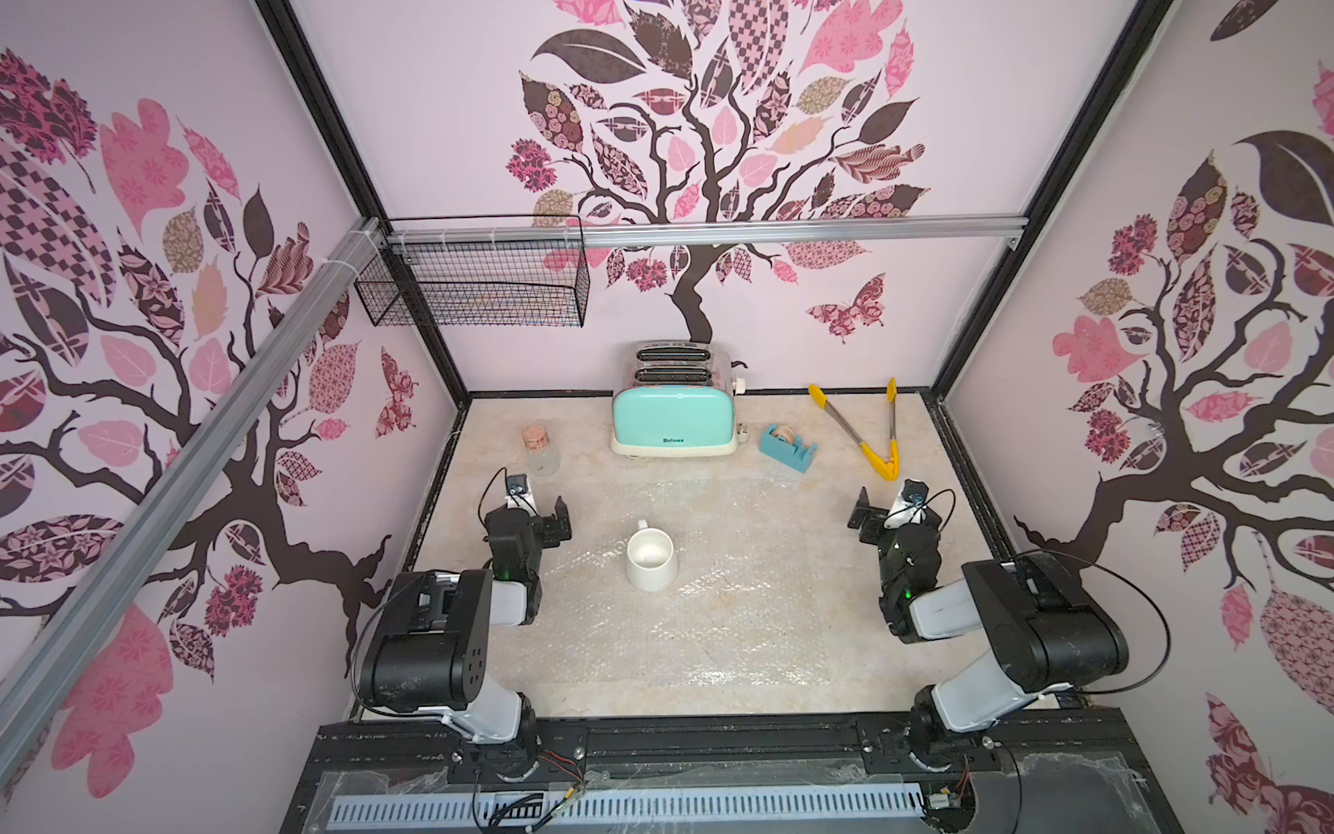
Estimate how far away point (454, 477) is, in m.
1.076
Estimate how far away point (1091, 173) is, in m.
0.831
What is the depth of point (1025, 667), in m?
0.470
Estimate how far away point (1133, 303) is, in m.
0.752
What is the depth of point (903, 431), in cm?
116.1
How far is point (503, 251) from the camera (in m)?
0.925
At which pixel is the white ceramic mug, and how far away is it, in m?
(651, 565), 0.857 m
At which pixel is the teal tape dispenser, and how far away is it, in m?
(781, 444), 1.072 m
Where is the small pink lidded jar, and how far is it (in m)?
(543, 462), 1.077 m
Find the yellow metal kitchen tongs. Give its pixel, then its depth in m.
(890, 468), 1.060 m
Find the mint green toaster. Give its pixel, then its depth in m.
(677, 397), 0.983 m
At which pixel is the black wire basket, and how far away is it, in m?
(460, 263), 0.938 m
